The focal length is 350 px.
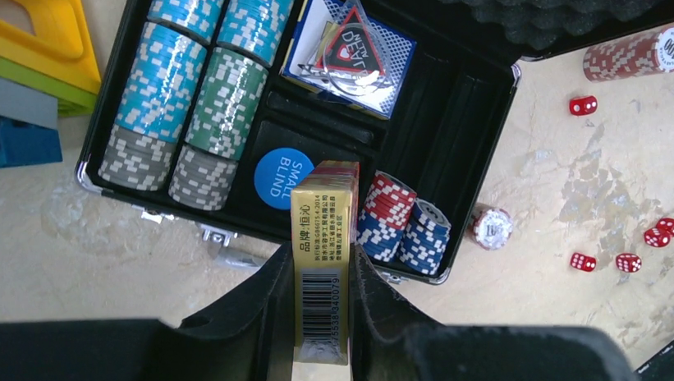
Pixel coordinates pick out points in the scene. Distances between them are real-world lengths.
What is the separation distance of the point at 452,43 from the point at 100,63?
10.25 inches

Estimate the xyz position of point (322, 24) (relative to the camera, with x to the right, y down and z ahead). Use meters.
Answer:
(-0.011, -0.119, 0.254)

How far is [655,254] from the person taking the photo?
0.436 m

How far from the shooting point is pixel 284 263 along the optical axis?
11.6cm

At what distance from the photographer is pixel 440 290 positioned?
35.7 cm

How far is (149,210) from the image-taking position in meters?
0.243

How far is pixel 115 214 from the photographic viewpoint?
26.9 cm

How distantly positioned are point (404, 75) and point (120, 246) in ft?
0.848

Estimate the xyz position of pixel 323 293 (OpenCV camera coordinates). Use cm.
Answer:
(-0.5, 3.6, 12.3)

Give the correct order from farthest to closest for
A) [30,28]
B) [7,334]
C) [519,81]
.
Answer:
[519,81]
[30,28]
[7,334]

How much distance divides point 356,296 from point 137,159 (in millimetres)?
193

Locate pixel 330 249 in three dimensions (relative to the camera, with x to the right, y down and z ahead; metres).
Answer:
(-0.002, 0.020, 0.121)

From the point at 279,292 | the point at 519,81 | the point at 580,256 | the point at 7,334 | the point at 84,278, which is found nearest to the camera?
the point at 7,334

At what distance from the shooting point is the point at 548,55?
278 millimetres

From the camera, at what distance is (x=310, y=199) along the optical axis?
117 millimetres

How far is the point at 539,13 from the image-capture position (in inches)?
9.70

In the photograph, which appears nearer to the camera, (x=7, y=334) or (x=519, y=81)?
(x=7, y=334)

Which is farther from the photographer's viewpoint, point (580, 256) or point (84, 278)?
point (580, 256)

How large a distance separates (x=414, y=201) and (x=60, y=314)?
289mm

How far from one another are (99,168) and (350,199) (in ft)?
0.634

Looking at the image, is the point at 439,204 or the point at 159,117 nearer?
the point at 159,117

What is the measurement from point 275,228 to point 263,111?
0.286 feet

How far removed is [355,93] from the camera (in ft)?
0.854
